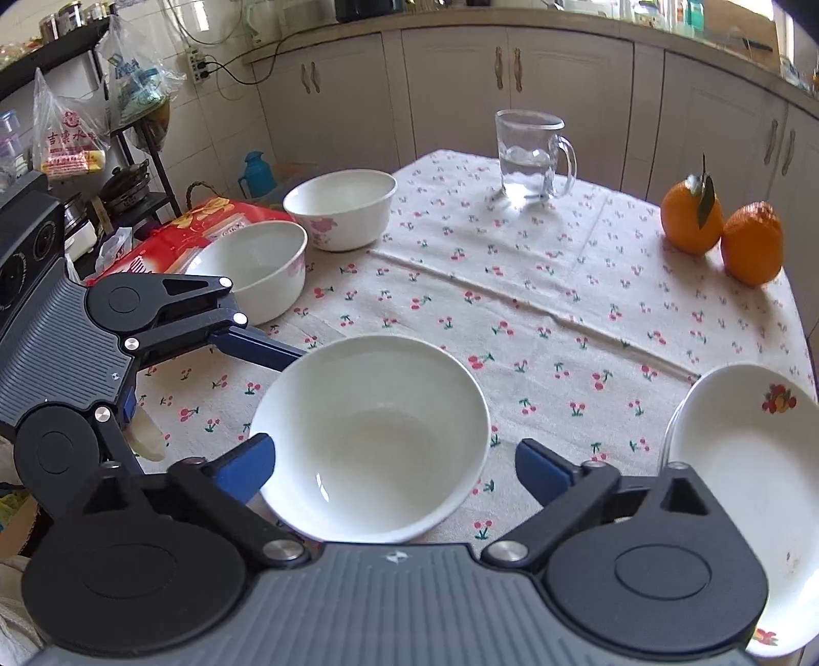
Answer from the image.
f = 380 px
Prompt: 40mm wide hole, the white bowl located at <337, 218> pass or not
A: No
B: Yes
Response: A

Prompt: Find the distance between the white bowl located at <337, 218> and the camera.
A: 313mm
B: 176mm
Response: A

